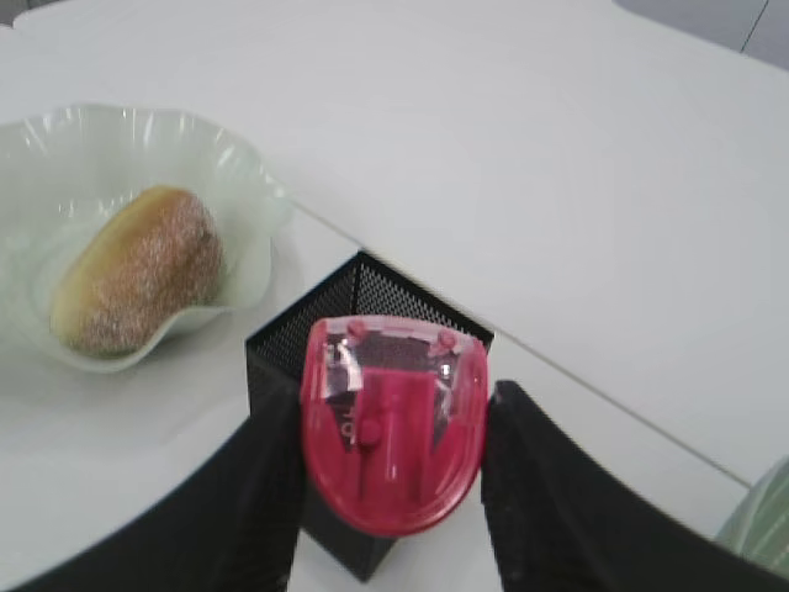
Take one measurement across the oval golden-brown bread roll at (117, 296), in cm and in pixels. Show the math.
Physical size ≈ 10.4 cm
Endpoints: (63, 342), (210, 219)
Apparent size = √((210 − 63)² + (342 − 219)²) = 192 px
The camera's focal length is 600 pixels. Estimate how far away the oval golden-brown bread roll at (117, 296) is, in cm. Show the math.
Distance = focal length × physical size ÷ apparent size = 600 × 10.4 ÷ 192 = 32.5 cm
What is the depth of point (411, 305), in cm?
26.9
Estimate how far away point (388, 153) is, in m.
0.52
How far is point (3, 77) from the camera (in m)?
0.55
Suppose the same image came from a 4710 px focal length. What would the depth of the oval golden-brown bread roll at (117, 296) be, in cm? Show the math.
Distance = focal length × physical size ÷ apparent size = 4710 × 10.4 ÷ 192 = 255.1 cm
